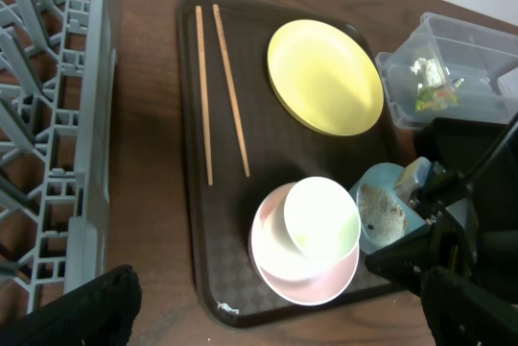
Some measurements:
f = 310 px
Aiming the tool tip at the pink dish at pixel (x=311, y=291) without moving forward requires 3.2 cm to the right and 16.8 cm down.
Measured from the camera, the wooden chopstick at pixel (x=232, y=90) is 38.0 cm away.
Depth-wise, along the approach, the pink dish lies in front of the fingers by 15.5 cm.
